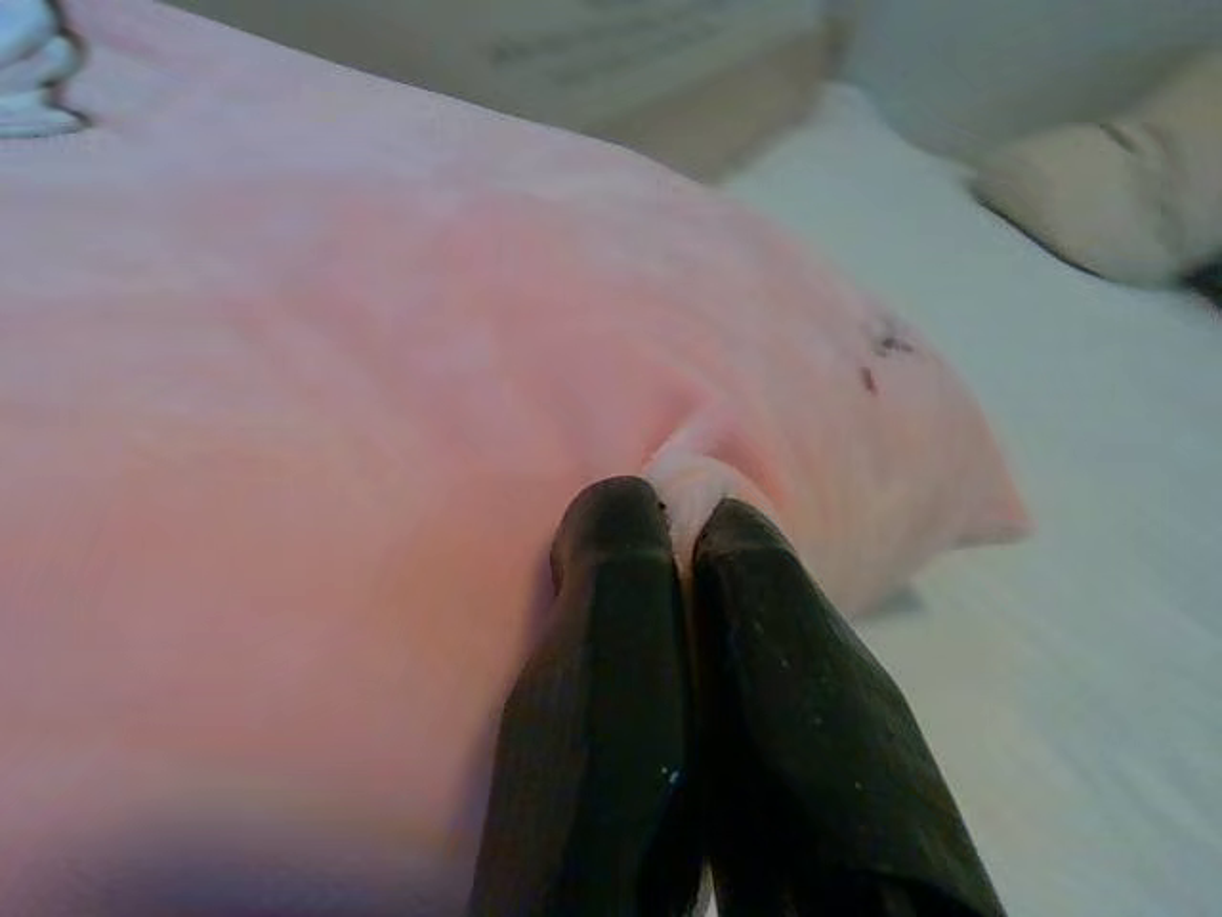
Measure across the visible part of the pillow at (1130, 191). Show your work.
Real size ≈ 19.2 cm
Edge pixels: (1099, 124), (1171, 280)
Apparent size = √((1171 − 1099)² + (280 − 124)²) = 172 px
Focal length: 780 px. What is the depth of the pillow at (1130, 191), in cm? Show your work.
Depth = focal length × real size ÷ apparent size = 780 × 19.2 ÷ 172 = 87.1 cm
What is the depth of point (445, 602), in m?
0.098
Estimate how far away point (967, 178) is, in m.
0.897
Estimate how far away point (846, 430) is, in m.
0.149
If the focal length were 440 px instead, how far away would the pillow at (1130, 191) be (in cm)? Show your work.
Depth = focal length × real size ÷ apparent size = 440 × 19.2 ÷ 172 = 49.1 cm
